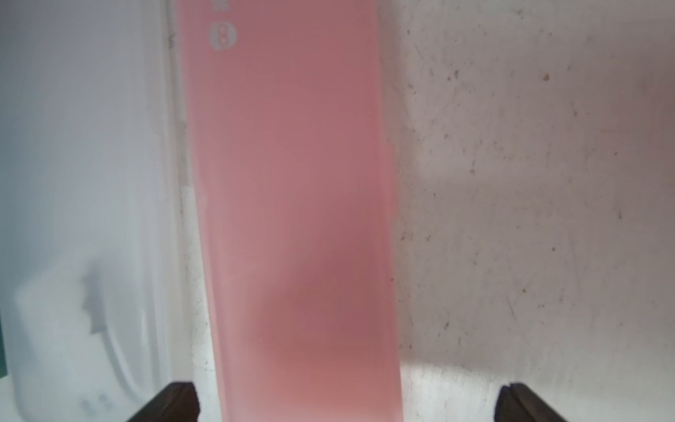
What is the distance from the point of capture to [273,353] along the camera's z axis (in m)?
0.139

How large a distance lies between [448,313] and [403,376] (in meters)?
0.033

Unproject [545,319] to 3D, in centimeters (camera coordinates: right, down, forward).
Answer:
(8.8, 4.3, 13.1)

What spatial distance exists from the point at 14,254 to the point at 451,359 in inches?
7.52

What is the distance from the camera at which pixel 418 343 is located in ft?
0.453

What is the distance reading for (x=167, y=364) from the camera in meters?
0.143

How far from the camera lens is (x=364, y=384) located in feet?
0.459

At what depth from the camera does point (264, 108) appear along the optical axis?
0.131 m

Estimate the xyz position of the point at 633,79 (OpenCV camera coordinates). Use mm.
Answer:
(117, -48, 122)

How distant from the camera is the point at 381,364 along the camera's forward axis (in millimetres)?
139

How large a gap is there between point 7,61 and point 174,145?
2.73 inches

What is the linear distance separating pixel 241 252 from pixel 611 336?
15.8 cm

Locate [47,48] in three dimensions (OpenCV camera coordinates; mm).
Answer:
(-114, -60, 137)

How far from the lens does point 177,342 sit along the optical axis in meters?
0.146

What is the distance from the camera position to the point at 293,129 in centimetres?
13.1

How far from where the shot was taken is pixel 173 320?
0.145 meters

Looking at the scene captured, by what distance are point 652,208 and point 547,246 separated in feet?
0.140

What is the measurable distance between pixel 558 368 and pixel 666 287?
53 millimetres
